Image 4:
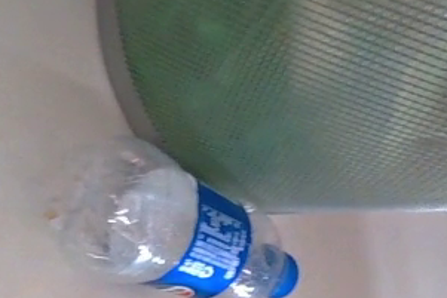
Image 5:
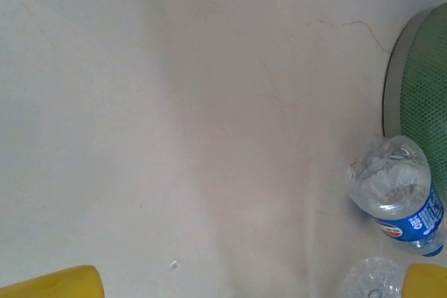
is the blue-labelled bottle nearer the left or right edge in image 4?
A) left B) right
A) left
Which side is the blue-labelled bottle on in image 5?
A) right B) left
A) right
